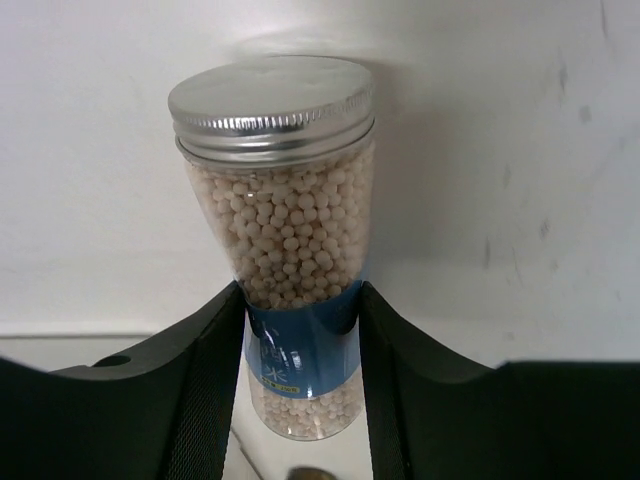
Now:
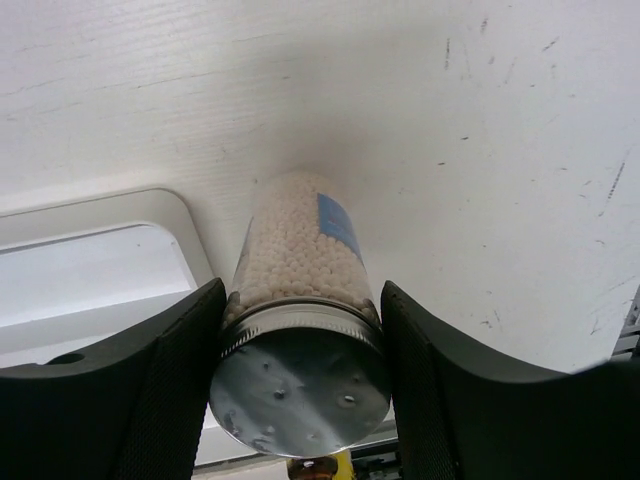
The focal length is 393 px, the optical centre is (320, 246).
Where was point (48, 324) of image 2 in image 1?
hidden
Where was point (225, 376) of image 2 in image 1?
moved
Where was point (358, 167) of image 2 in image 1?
hidden
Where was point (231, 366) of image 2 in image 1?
moved
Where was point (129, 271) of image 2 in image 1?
hidden
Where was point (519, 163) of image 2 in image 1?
hidden
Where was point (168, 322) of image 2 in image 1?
on the gripper
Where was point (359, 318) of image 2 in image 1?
moved
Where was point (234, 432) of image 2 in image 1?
moved
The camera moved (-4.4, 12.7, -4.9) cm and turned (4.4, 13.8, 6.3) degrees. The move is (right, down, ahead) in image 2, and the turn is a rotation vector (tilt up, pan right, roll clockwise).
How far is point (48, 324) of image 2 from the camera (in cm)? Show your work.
Same point in image 1: hidden, so can't triangulate
Depth ≈ 29.8 cm
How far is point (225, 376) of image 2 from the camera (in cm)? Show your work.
Same point in image 1: it moved, so can't triangulate
Depth ≈ 11.2 cm
